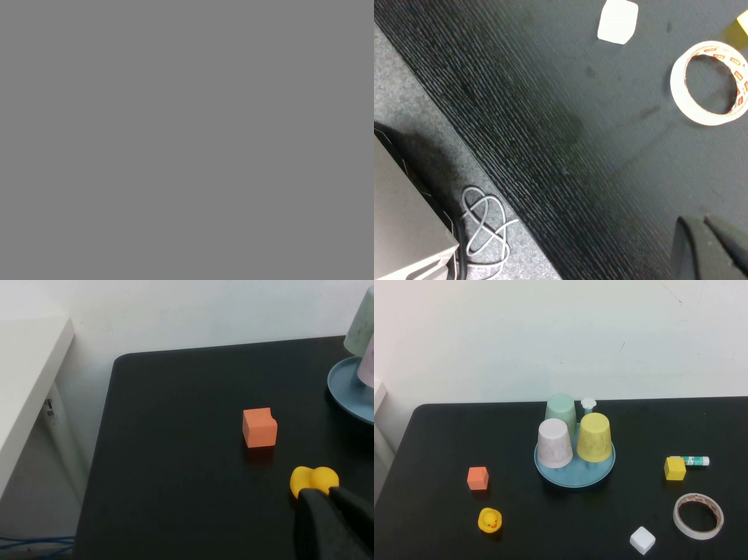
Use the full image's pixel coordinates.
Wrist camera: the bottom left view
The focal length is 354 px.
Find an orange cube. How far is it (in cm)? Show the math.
Position in the image: (259, 426)
Edge pixels: (258, 408), (261, 447)
Span in pixels = sqrt((261 - 258)^2 + (447 - 408)^2) = 39 px
Actual span: about 5.5 cm
Depth = focal length * actual span / span in pixels = 354 * 5.5 / 39 = 49.9 cm
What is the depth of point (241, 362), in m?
0.66
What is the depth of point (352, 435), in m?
0.49
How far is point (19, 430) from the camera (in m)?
0.46
